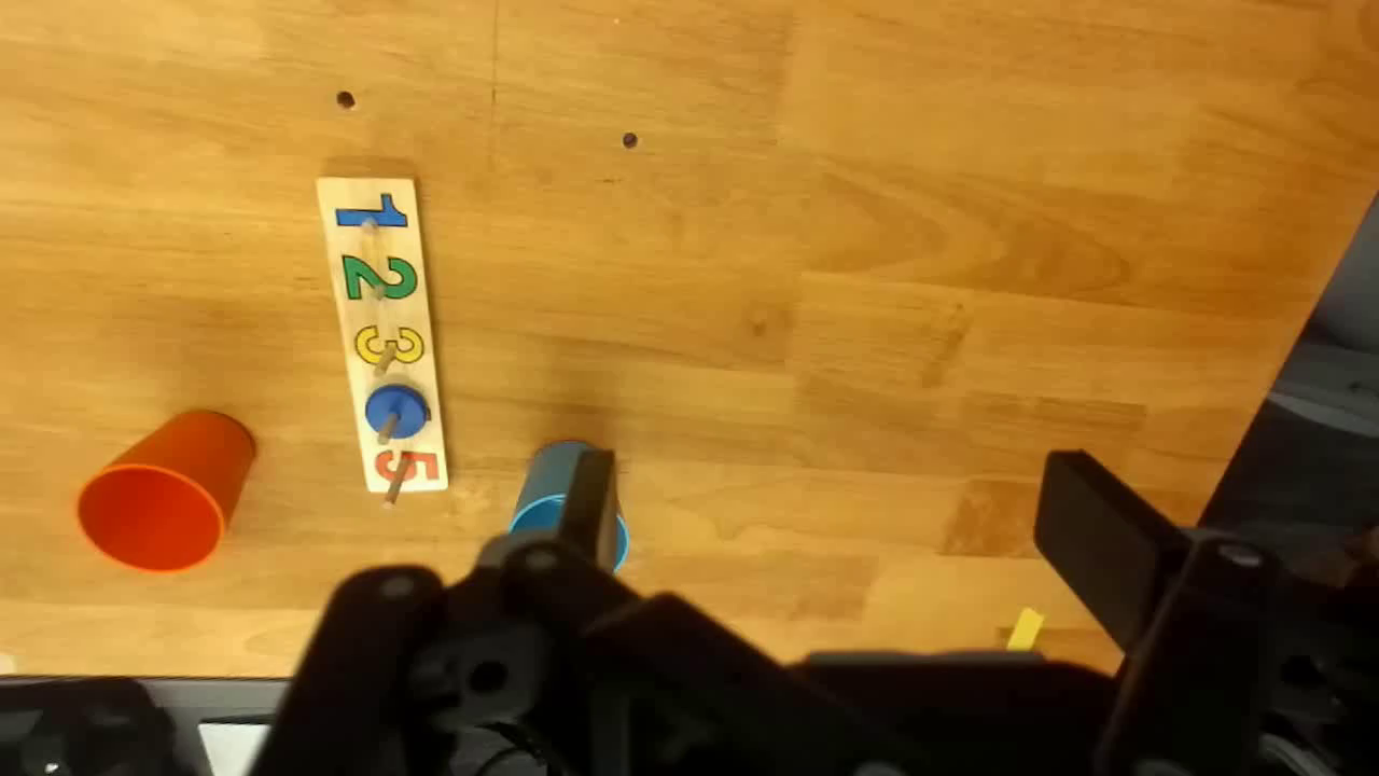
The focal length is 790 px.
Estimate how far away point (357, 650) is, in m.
0.09
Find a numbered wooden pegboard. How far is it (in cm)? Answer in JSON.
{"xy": [371, 219], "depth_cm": 46.9}
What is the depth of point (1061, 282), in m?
0.55
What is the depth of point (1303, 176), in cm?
52.7
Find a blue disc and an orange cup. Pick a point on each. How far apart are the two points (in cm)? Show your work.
Blue disc: at (394, 400), depth ≈ 51.2 cm
Orange cup: at (155, 502), depth ≈ 49.6 cm
Difference across the image ≈ 15.7 cm
Depth difference = 51.2 - 49.6 = 1.6 cm
Total distance = √(difference across the image² + depth difference²) = √(15.7² + 1.6²) = 15.8 cm
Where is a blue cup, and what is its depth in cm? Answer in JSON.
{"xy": [553, 461], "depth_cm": 53.8}
